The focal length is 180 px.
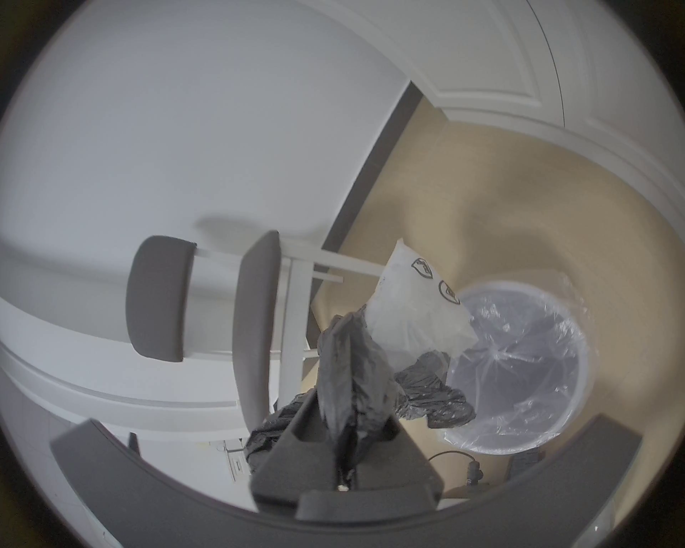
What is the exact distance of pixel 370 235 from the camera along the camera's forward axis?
28.84 inches

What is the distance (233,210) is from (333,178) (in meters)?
0.392

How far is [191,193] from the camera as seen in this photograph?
1.598 feet

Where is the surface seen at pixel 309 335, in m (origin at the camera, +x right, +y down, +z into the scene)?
(-0.159, 0.286, 0.858)

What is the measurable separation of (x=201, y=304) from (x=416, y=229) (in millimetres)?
897

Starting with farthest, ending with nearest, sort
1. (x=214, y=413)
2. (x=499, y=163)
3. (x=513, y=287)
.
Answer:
1. (x=214, y=413)
2. (x=499, y=163)
3. (x=513, y=287)

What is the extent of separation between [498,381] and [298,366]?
34.1cm

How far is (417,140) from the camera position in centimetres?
58.2

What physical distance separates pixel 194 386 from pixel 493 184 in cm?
140.4

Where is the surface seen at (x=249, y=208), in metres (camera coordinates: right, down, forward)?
(-0.341, -0.242, 0.614)

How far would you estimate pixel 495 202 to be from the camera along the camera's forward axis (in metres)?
0.367

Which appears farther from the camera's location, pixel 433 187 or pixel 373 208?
pixel 373 208

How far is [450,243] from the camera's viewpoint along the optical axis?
18.31 inches

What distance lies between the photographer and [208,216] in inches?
22.11

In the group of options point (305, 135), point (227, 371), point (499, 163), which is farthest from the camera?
point (227, 371)

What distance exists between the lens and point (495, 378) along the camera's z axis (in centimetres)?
22.3

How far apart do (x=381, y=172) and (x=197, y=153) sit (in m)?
0.693

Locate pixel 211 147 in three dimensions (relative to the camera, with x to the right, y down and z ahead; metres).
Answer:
(-0.410, -0.399, 0.433)

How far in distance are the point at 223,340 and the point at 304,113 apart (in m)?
0.853

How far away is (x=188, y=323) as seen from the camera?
0.568m

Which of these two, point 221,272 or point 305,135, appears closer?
point 305,135

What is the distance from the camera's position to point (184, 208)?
1.653 ft

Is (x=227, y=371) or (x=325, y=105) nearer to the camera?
(x=325, y=105)
